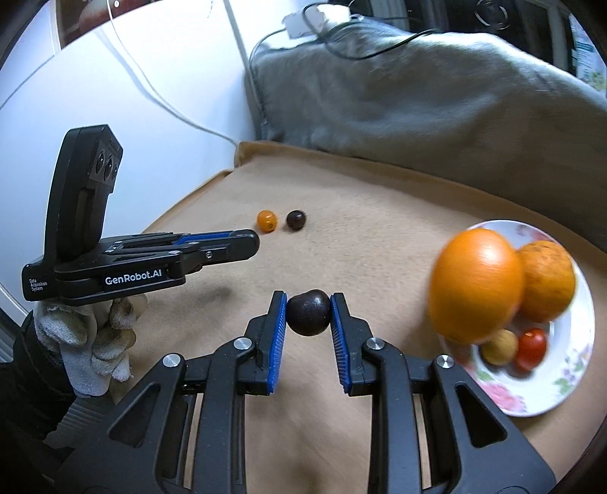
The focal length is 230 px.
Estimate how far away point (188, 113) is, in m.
0.32
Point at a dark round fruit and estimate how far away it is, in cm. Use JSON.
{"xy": [308, 311], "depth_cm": 10.8}
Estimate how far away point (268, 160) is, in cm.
40.3
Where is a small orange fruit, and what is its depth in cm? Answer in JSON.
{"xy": [475, 294], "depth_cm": 9.0}
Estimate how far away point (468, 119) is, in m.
0.17
